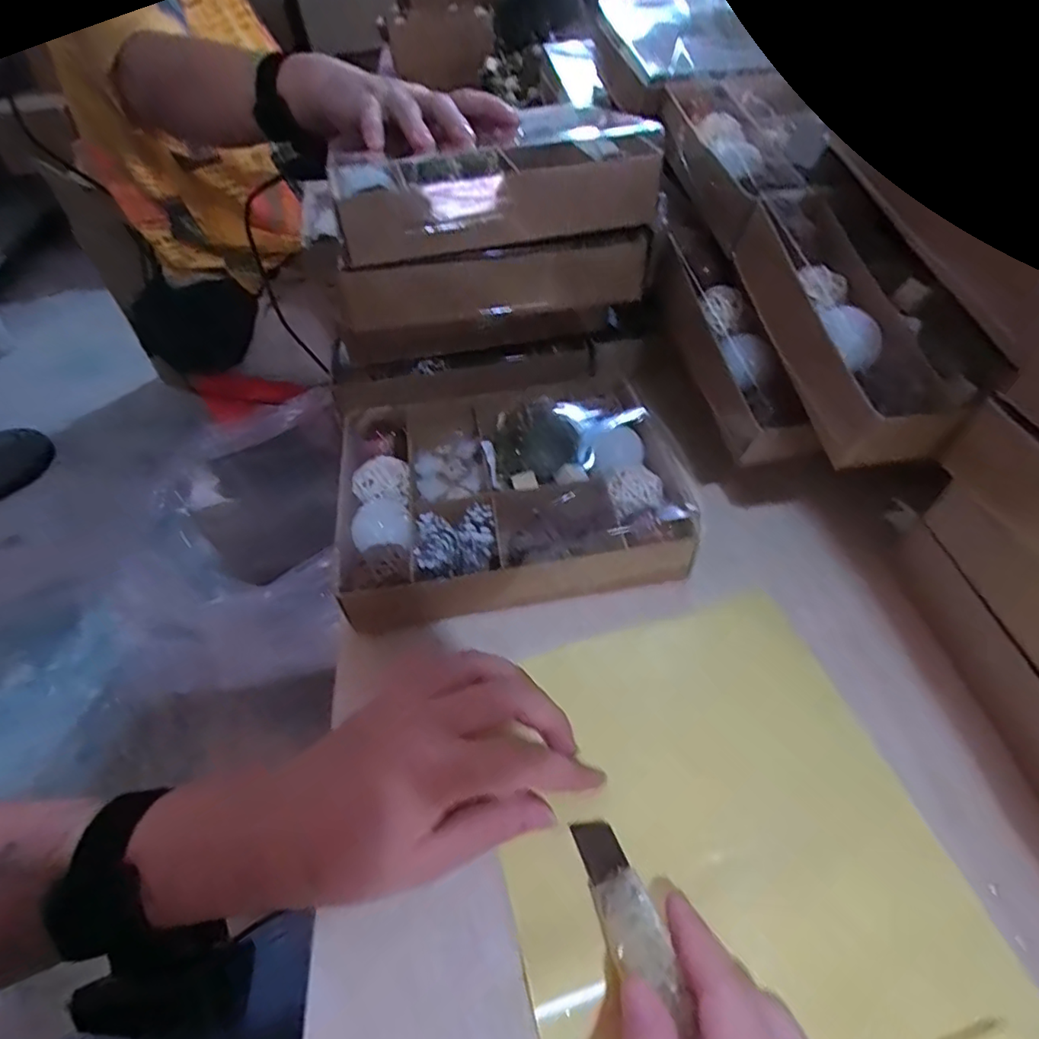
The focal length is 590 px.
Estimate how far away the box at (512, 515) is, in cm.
39.5
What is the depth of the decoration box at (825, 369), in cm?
31.8
